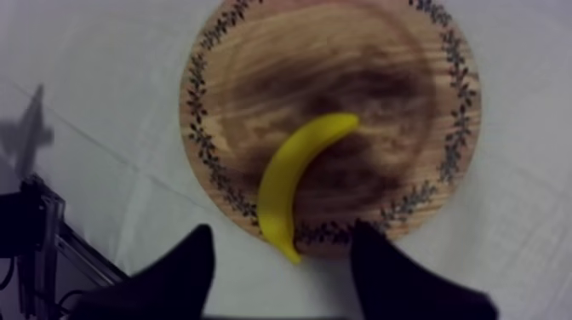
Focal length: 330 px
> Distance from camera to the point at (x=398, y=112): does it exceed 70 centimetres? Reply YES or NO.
NO.
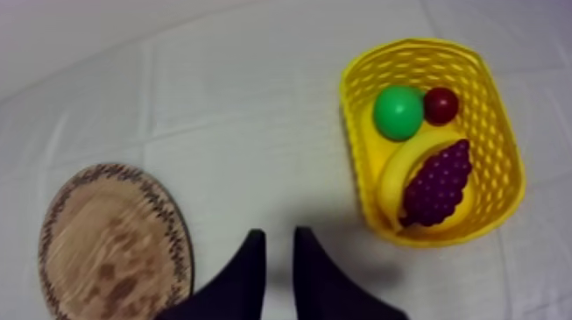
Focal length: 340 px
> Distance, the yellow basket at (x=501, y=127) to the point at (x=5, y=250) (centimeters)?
81.7 centimetres.
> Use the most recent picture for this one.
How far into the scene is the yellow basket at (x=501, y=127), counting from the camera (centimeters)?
31.9 centimetres.
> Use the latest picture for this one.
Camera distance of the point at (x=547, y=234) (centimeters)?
34.7 centimetres.
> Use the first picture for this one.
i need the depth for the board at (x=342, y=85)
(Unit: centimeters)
30.9 centimetres.
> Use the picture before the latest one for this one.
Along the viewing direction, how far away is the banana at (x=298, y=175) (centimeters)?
29.1 centimetres.
